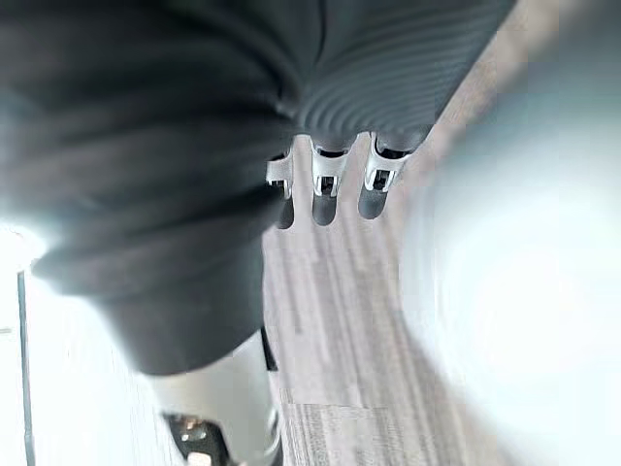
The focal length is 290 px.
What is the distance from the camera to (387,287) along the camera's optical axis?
65.5 cm

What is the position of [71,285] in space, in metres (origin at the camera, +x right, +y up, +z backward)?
(-0.040, -0.007, -0.051)

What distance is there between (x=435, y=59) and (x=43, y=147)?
0.249 feet

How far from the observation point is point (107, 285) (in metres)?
0.054

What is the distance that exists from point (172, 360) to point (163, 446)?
1494 mm

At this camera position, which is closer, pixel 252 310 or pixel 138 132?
pixel 138 132

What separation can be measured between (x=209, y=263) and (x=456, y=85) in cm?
9.5

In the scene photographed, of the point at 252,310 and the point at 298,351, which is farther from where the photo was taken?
the point at 298,351

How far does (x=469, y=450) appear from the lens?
0.550 meters

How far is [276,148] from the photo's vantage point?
2.57 inches

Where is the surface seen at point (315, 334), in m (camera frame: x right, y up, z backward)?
(0.033, -0.233, -0.770)

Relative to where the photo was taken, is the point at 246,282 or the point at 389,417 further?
the point at 389,417

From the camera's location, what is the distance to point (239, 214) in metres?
0.064

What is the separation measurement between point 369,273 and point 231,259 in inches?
25.25

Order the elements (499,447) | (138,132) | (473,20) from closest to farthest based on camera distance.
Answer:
(138,132)
(473,20)
(499,447)

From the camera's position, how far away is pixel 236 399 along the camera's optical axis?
74 millimetres

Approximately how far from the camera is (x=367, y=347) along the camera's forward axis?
2.239ft

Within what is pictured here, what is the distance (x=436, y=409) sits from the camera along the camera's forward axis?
1.930 feet

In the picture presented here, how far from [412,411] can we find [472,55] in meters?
0.692

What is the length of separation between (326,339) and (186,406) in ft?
2.350

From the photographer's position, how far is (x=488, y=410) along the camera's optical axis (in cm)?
52.9

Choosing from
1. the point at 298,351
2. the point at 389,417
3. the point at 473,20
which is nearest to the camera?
the point at 473,20

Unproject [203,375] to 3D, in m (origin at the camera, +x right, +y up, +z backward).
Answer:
(-0.023, -0.030, -0.067)
